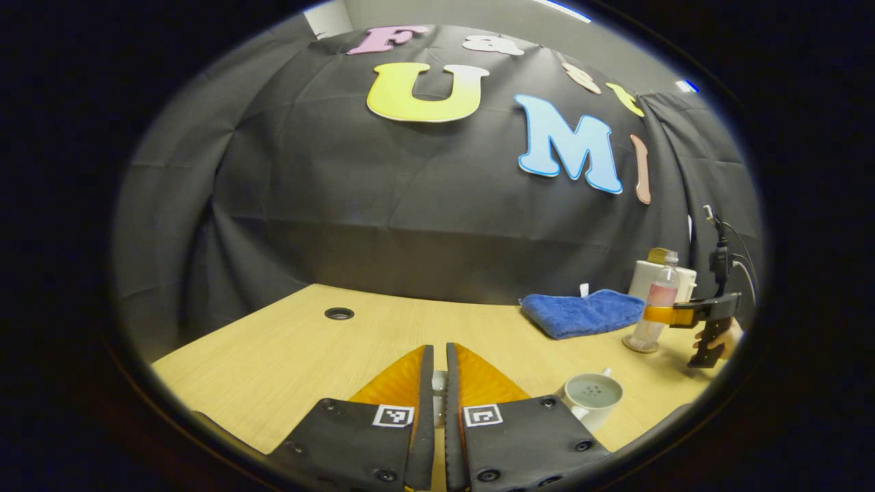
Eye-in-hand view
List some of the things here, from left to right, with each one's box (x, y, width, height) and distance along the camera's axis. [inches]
1. blue letter M: [514, 94, 108, 100], 18.6 in
2. blue towel: [521, 289, 125, 51], 15.9 in

